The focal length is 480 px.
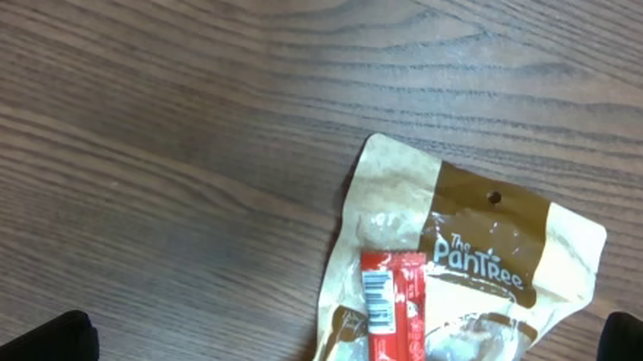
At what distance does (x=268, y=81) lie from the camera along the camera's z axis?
10.06 inches

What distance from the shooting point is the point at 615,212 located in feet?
0.89

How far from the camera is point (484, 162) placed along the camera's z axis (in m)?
0.27

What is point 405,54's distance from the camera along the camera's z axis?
0.25m

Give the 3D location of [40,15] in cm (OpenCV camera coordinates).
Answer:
(-14.5, -8.5, 24.8)

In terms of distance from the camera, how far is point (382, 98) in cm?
25.8

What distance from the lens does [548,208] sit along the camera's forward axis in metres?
0.27

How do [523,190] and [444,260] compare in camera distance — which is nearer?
[444,260]

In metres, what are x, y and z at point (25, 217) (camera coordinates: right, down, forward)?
(-0.163, 0.020, 0.267)

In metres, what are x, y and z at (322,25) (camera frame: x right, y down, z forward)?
(0.001, -0.082, 0.251)

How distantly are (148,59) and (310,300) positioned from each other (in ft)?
0.53

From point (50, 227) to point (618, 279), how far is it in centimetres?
33.3

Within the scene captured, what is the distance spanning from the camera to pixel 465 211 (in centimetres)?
25.4

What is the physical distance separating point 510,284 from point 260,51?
0.18 metres

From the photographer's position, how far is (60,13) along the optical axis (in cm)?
24.8

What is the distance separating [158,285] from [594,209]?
256mm

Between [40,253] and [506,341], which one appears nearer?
[506,341]

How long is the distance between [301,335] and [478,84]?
0.18m

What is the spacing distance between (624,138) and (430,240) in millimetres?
132

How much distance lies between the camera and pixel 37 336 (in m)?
0.08
